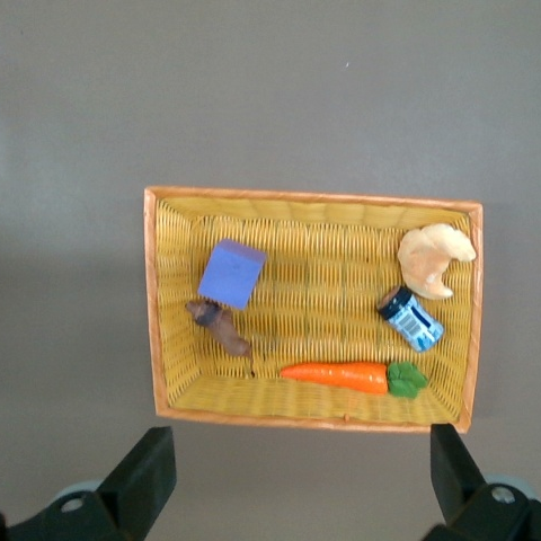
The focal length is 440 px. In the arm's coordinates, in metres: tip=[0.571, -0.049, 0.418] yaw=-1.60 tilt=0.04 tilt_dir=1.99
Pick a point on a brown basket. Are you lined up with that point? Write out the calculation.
Brown basket: pixel (328, 245)
Going straight down, the gripper lands at: (333, 275)
Offset right in the picture ~ -0.006 m
Offset up in the picture ~ 0.040 m
Picture right, in the arm's axes = (cos(yaw), sin(yaw)) = (cos(-1.60), sin(-1.60)) = (-0.029, -1.000)
Picture up, in the arm's axes = (-sin(yaw), cos(yaw)) = (1.000, -0.029)
Move = offset right * picture right + offset up * picture up = -0.006 * (-0.029, -1.000) + 0.040 * (1.000, -0.029) = (0.040, 0.005) m
Target = tip + move = (0.571, -0.049) + (0.040, 0.005) = (0.611, -0.044) m
Distance to move = sqrt(0.040**2 + 0.005**2) = 0.040 m
Lined up (within 0.02 m)? 0.040 >= 0.02, so no
